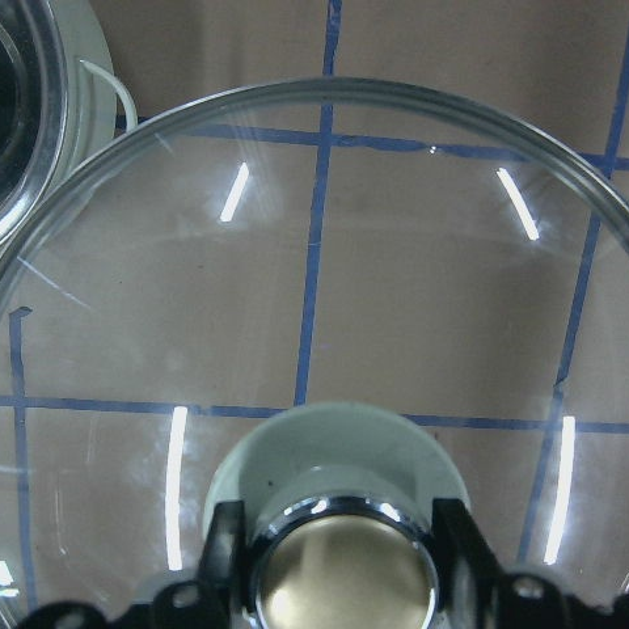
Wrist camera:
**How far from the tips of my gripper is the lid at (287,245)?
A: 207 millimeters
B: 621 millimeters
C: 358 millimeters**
C

